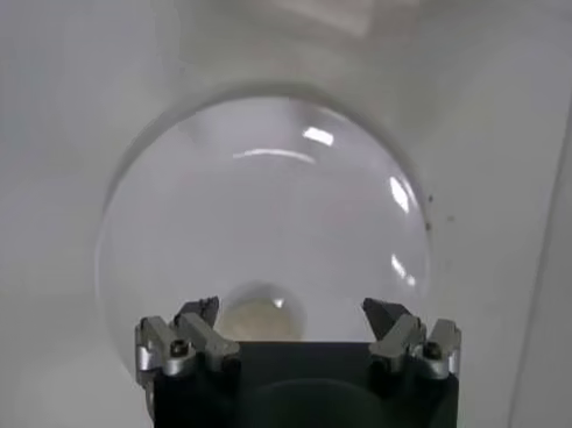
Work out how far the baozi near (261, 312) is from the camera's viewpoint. 14.8in
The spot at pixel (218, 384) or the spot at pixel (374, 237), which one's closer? The spot at pixel (218, 384)
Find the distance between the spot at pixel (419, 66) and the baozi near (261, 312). 12.0in
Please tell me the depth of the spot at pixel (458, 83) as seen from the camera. 16.5in
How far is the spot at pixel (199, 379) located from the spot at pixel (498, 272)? 16.0in
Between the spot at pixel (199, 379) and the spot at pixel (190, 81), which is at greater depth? The spot at pixel (190, 81)
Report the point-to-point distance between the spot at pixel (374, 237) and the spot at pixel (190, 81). 9.5in
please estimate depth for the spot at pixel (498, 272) 17.3in
